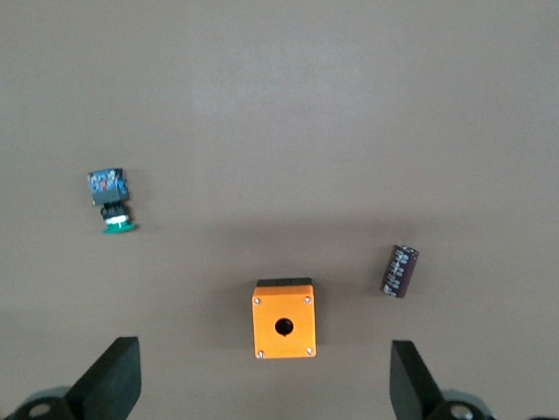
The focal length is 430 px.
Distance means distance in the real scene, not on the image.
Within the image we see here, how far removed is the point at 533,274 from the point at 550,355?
118mm

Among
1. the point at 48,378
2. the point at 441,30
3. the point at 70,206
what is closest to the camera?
the point at 441,30

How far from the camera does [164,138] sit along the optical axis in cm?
53.8

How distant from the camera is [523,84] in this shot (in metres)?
0.508

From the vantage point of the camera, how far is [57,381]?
60.1 cm

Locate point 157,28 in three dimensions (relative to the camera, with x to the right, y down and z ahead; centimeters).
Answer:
(-14.8, -22.1, 51.6)

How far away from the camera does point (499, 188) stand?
1.742 ft

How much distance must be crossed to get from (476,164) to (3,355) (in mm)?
675

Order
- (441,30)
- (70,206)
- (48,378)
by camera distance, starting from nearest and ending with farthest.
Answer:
(441,30), (70,206), (48,378)

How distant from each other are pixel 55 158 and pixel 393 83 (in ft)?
1.424

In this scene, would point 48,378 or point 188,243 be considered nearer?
point 188,243

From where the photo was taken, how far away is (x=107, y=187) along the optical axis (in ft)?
1.710

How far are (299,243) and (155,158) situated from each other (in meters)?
0.212

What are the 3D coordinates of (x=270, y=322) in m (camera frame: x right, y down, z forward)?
(-0.011, 0.132, 0.510)

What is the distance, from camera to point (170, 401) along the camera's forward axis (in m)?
0.599

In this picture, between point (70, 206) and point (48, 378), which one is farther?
point (48, 378)

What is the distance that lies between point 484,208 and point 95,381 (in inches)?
20.52

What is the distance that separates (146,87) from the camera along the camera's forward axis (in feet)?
1.733

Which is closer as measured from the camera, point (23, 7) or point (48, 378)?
point (23, 7)

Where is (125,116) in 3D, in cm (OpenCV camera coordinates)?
(-19.1, -11.6, 53.5)

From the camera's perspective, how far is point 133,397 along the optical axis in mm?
148

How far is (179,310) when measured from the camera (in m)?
0.575

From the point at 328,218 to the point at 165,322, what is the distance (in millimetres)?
257
